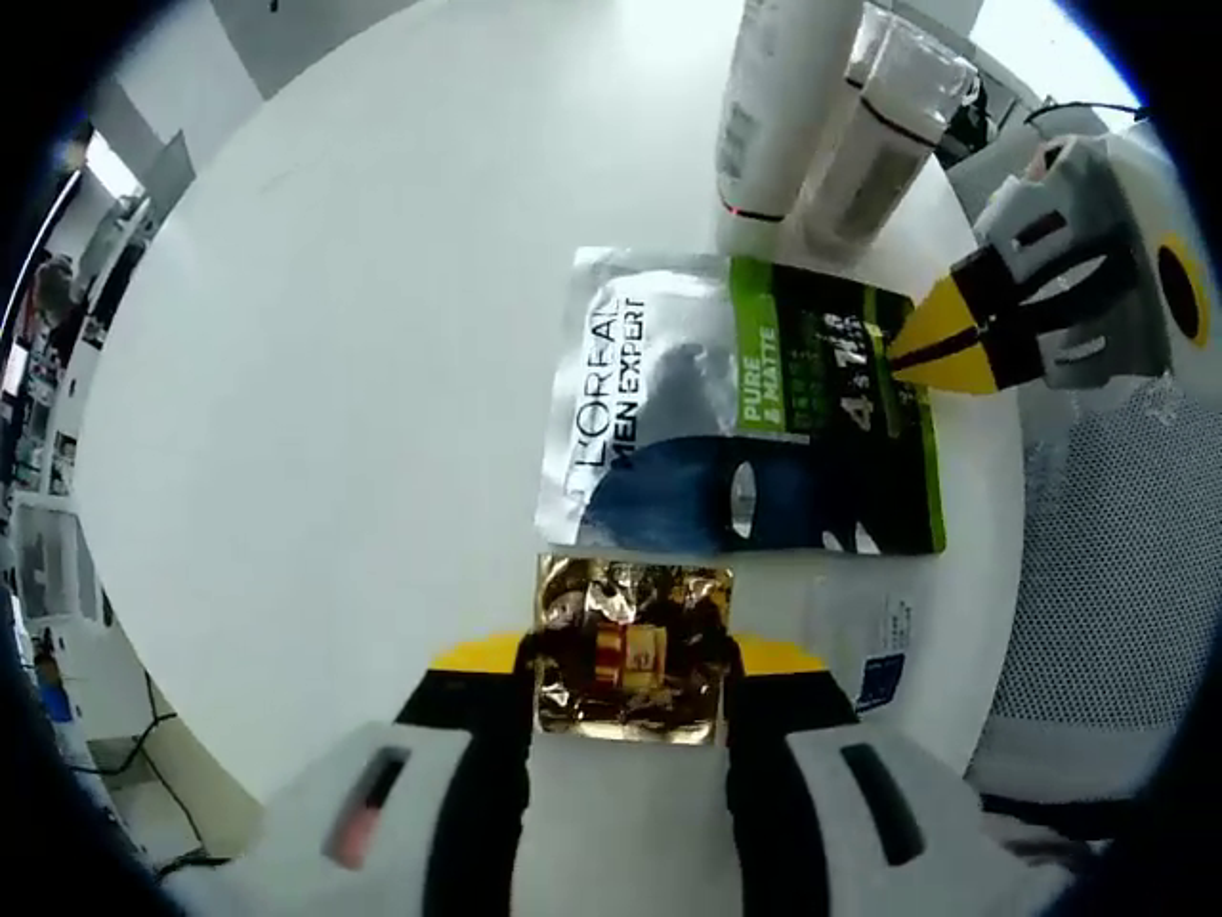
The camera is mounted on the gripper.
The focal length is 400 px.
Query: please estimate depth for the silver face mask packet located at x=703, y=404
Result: About 0.134 m.
